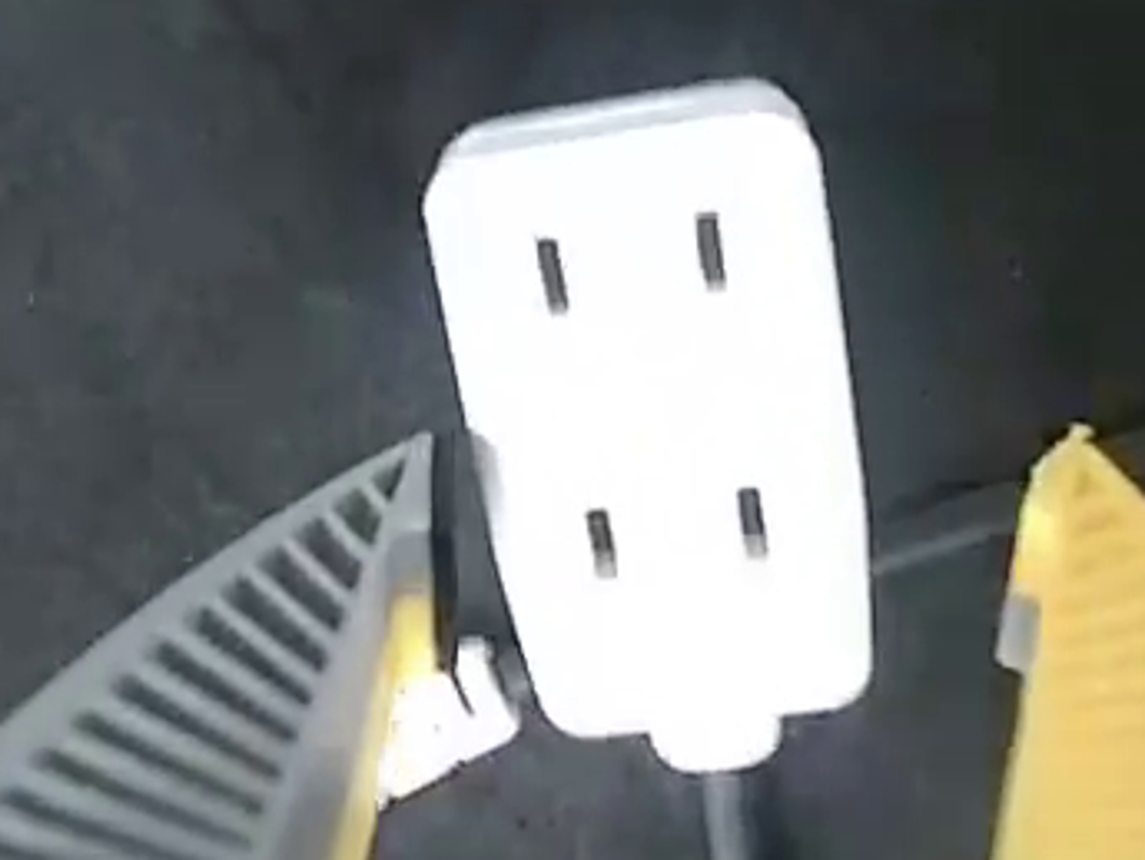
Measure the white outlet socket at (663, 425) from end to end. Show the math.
Actual size ≈ 5.7 cm
Endpoints: (607, 103), (725, 773)
Size in the image = √((725 - 607)² + (773 - 103)²) = 680 px
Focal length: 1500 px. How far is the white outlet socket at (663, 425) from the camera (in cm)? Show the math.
Depth = focal length × actual size / size in the image = 1500 × 5.7 / 680 = 12.6 cm
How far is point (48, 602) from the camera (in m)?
0.146
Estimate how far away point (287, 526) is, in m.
0.110
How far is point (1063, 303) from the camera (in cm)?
13.1
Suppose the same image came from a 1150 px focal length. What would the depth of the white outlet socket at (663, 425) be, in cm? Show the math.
Depth = focal length × actual size / size in the image = 1150 × 5.7 / 680 = 9.6 cm
